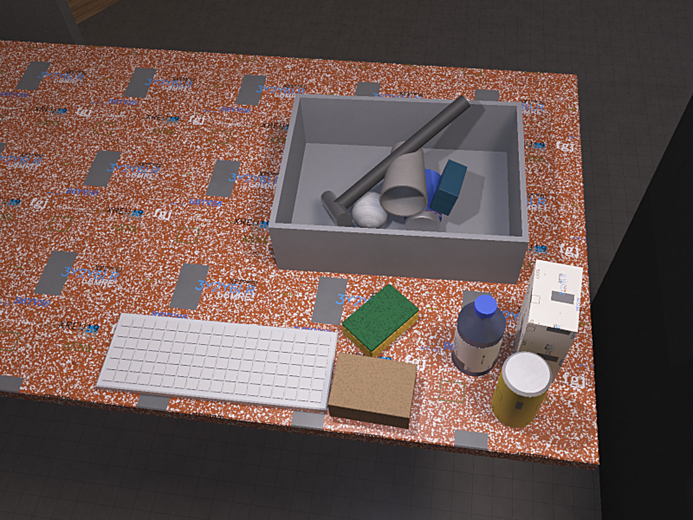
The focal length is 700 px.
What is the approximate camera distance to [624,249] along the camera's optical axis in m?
1.83

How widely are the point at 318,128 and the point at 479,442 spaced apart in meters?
0.64

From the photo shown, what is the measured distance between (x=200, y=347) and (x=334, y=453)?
37.53 inches

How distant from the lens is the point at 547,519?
1.81 metres

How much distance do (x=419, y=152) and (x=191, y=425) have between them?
1201mm

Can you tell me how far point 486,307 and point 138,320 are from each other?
55.6 centimetres

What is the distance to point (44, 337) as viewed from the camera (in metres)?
1.14

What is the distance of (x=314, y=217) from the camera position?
124.6 centimetres

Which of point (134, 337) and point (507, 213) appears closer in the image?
point (134, 337)

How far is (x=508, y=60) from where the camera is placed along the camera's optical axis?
9.194ft

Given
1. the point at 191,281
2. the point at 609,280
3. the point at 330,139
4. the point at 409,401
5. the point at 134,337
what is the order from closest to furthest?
the point at 409,401 → the point at 134,337 → the point at 191,281 → the point at 330,139 → the point at 609,280

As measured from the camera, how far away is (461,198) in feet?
4.11

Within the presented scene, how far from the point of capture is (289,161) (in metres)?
1.19

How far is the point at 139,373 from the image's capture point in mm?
1074

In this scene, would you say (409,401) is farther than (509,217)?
No

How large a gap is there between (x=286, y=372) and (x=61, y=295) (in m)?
0.42

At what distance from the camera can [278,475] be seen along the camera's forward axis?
1.91 meters

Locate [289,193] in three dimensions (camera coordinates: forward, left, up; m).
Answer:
(1.207, 0.098, 0.115)

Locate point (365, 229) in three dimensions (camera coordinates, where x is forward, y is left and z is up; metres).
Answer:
(1.080, -0.029, 0.048)

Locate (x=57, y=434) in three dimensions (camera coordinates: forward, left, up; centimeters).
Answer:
(200.5, 82.9, -50.1)

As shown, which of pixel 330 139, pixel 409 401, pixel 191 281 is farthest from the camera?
pixel 330 139

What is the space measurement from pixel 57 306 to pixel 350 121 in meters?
0.60
